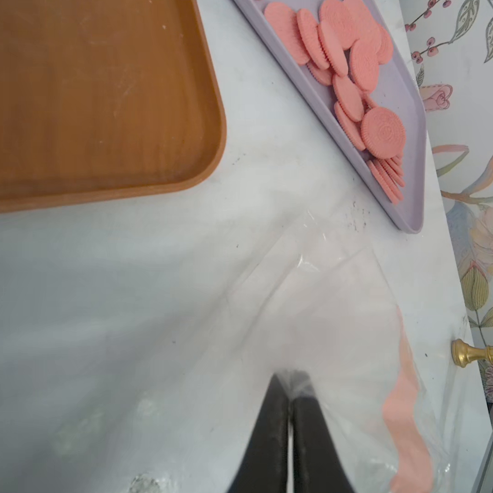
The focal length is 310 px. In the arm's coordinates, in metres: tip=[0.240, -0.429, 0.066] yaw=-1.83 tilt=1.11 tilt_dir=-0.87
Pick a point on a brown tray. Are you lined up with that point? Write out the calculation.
Brown tray: pixel (38, 93)
Where the gripper would land if lowered vertically: (198, 378)
Offset right in the image ≈ -0.074 m
Offset up in the image ≈ 0.086 m
Image right, in the arm's axes = (cos(yaw), sin(yaw)) = (cos(-1.83), sin(-1.83)) = (-0.256, -0.967)
Image up, in the arm's axes = (-sin(yaw), cos(yaw)) = (0.967, -0.256)
Move = offset right × image right + offset up × image up = -0.074 × (-0.256, -0.967) + 0.086 × (0.967, -0.256) = (0.102, 0.050) m
New position = tip + move = (0.240, -0.429) + (0.102, 0.050) = (0.342, -0.379) m
Length of the move = √(0.102² + 0.050²) = 0.114 m
Lined up (within 0.02 m)? 0.114 ≥ 0.02, so no
